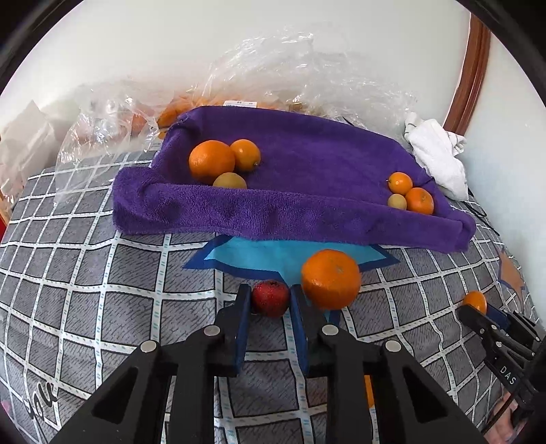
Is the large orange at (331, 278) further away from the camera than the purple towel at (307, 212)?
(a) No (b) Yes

(a) No

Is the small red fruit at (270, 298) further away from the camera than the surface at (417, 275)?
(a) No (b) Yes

(a) No

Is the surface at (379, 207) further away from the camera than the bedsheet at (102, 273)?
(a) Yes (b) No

(a) Yes

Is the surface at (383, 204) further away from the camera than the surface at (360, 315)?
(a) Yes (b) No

(a) Yes

